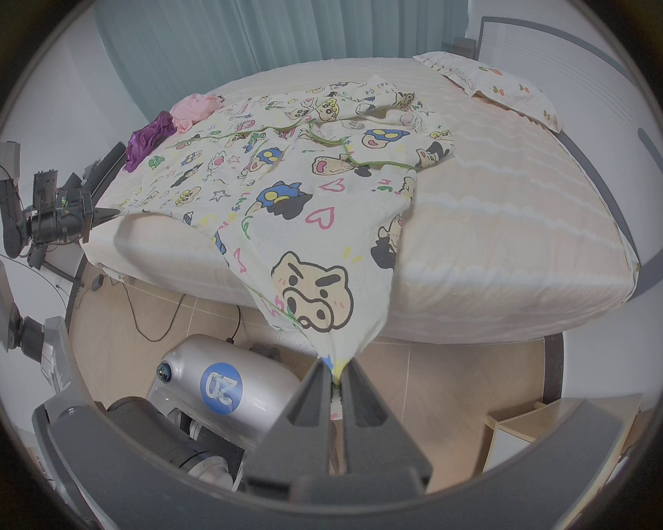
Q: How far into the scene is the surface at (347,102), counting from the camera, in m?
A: Around 0.226 metres.
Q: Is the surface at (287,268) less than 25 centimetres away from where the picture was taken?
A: Yes.
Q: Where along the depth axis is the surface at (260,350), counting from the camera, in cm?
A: Around 41.0 centimetres.
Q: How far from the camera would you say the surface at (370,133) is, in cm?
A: Around 17.4 centimetres.
